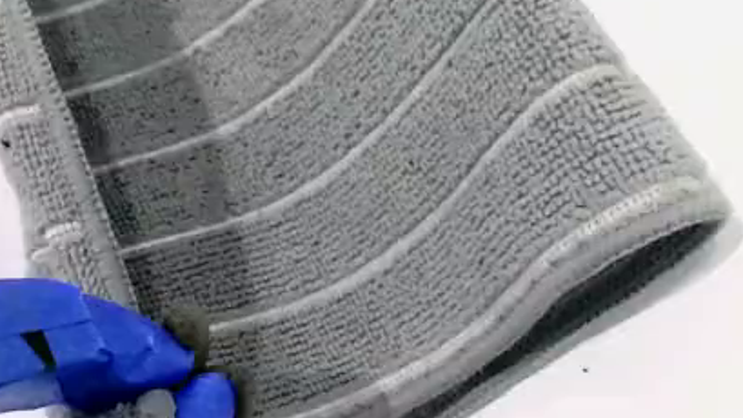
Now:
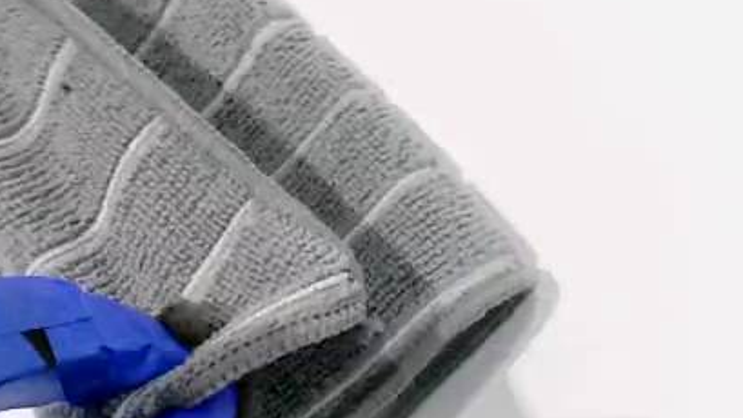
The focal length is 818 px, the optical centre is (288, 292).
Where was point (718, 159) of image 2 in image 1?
out of view
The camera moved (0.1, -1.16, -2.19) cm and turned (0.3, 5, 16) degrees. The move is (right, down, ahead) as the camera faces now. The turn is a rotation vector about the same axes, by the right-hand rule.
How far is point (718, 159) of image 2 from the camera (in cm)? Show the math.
Same point in image 1: out of view, so can't triangulate
Estimated depth ≈ 15.0 cm
